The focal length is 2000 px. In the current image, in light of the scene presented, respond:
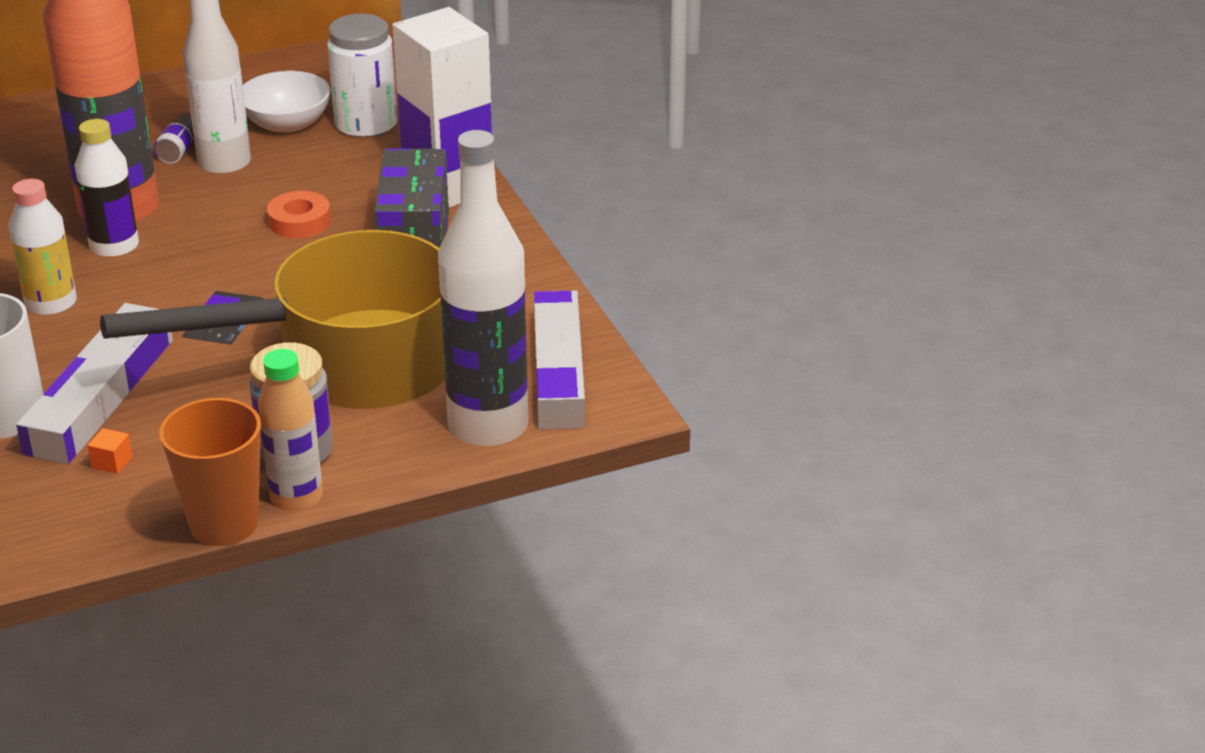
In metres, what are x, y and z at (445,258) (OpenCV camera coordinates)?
(-0.137, -0.103, 1.749)

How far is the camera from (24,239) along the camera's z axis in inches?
77.58

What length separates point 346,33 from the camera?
7.387 ft

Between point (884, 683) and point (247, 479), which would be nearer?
point (247, 479)

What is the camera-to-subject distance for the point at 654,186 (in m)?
3.54

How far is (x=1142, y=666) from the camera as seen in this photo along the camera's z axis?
2560mm

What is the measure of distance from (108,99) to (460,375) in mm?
550

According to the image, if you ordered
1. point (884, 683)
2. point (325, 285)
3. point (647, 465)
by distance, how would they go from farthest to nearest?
point (647, 465) → point (884, 683) → point (325, 285)

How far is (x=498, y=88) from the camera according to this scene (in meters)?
3.84

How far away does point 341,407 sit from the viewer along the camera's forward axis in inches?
74.59

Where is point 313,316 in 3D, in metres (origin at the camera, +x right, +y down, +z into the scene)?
(-0.287, -0.060, 1.992)

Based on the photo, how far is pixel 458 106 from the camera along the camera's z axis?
2129 millimetres

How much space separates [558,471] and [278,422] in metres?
0.27

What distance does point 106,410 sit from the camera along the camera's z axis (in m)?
1.88

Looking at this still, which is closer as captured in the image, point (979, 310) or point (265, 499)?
point (265, 499)

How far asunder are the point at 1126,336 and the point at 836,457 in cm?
57.8

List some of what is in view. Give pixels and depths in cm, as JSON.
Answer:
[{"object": "jar", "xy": [361, 75], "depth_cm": 226.4}, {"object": "cup", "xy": [218, 479], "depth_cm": 167.8}]

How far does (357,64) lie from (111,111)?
0.985ft
